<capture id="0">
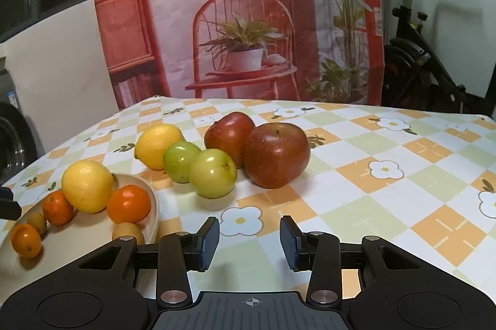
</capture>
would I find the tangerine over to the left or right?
left
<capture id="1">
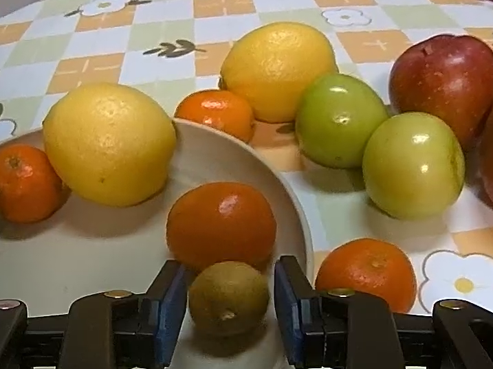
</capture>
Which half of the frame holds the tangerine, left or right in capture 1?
right
